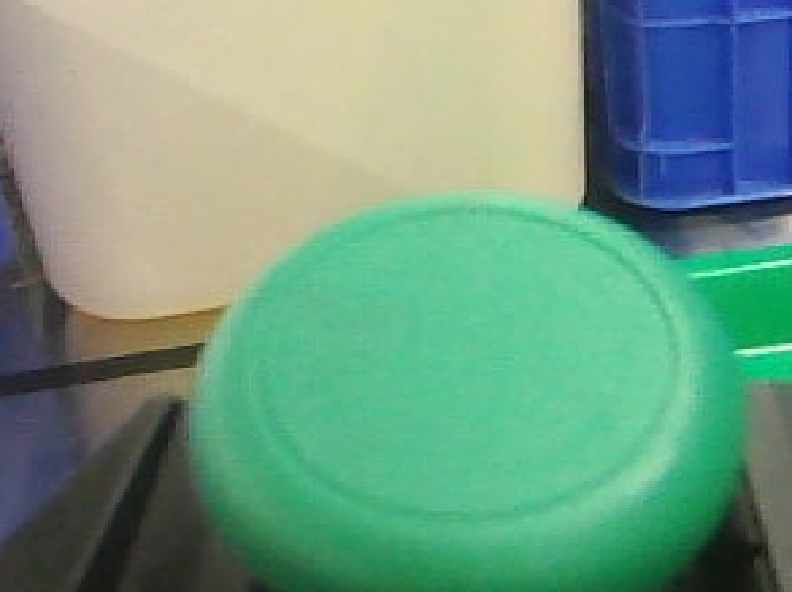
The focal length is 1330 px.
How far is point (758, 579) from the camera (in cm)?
9.0
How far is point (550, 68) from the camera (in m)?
0.513
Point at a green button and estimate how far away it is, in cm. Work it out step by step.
Pixel: (460, 417)
Edge pixels: (190, 420), (741, 420)
Apparent span = 741 − 190 = 551 px
Physical span ≈ 3.5 cm
Distance from the camera = focal length × physical span / apparent span = 1330 × 3.5 / 551 = 8.4 cm
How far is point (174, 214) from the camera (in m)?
0.500
